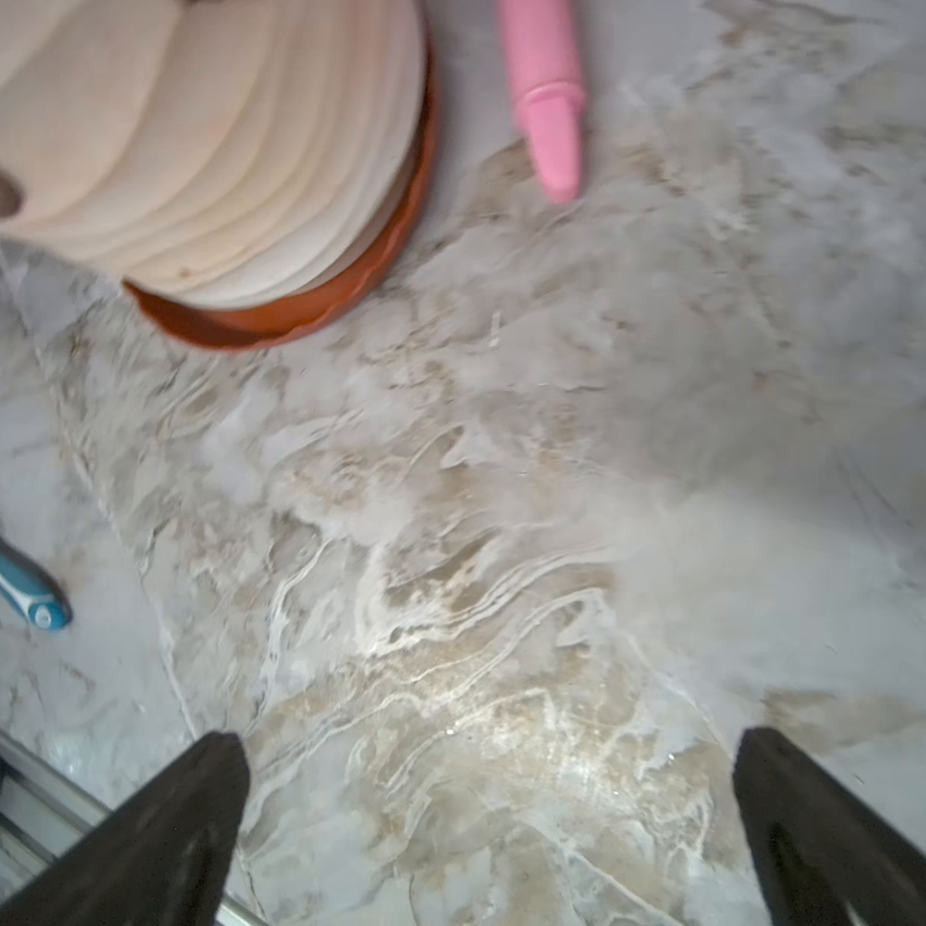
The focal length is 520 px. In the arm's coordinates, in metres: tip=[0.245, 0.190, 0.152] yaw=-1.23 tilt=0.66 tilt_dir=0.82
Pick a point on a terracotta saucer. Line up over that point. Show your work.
Terracotta saucer: at (275, 322)
Spot straight below the gripper: (603, 620)
Offset right in the image ≈ -0.163 m
Offset up in the image ≈ 0.134 m
Image right, in the arm's axes = (cos(yaw), sin(yaw)) = (cos(-1.23), sin(-1.23)) = (0.334, -0.942)
Image up, in the arm's axes = (-sin(yaw), cos(yaw)) = (0.942, 0.334)
Move = offset right × image right + offset up × image up = -0.163 × (0.334, -0.942) + 0.134 × (0.942, 0.334) = (0.072, 0.198) m
New position = tip + move = (0.245, 0.190) + (0.072, 0.198) = (0.317, 0.388) m
Length of the move = √(0.072² + 0.198²) = 0.211 m
Lined up to begin with (within 0.02 m)? 0.211 ≥ 0.02, so no
